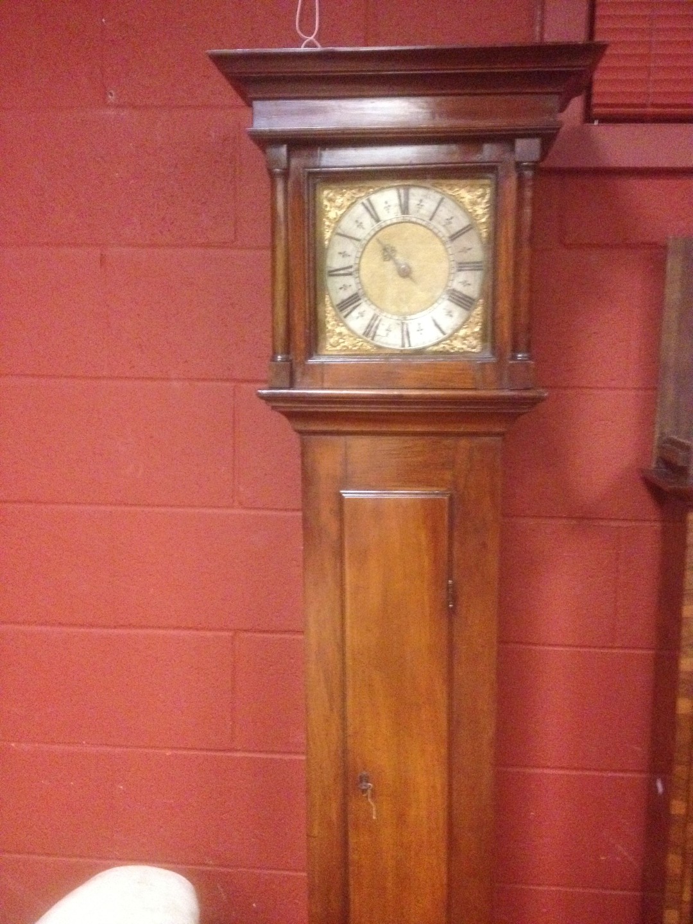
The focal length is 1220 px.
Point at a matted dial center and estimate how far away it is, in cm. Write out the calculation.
Pixel: (404, 269)
Endpoints: (384, 310), (424, 226)
Size in the image = sqrt((424 - 384)**2 + (310 - 226)**2) = 93 px
Physical size ~ 13.8 cm
Distance = focal length * physical size / size in the image = 1220 * 13.8 / 93 = 181.0 cm
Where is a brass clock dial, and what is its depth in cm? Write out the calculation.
Pixel: (405, 265)
Endpoints: (355, 348), (447, 191)
Size in the image = sqrt((447 - 355)**2 + (348 - 191)**2) = 182 px
Physical size ~ 26.9 cm
Distance = focal length * physical size / size in the image = 1220 * 26.9 / 182 = 180.3 cm
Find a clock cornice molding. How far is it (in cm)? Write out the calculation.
Pixel: (409, 92)
Endpoints: (239, 92), (586, 87)
Size in the image = sqrt((586 - 239)**2 + (92 - 87)**2) = 347 px
Physical size ~ 49.4 cm
Distance = focal length * physical size / size in the image = 1220 * 49.4 / 347 = 173.7 cm
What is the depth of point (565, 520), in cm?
215.3
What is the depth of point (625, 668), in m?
2.177
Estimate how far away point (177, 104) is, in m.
2.108
